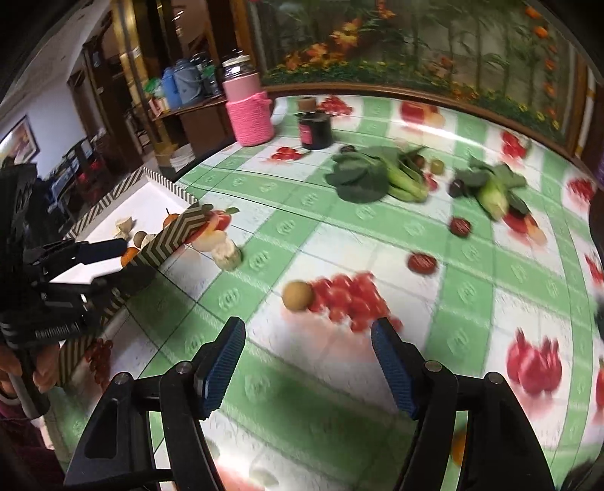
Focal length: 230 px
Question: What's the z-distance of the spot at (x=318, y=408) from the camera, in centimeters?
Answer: 13.5 centimeters

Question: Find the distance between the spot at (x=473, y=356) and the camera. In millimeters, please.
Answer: 137 millimeters

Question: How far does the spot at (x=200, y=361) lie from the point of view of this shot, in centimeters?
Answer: 7.6 centimeters

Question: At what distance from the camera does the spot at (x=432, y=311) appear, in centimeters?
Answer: 16.7 centimeters

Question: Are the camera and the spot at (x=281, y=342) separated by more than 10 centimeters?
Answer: yes

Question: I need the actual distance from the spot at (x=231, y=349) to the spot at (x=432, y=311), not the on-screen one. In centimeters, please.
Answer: 15.4 centimeters

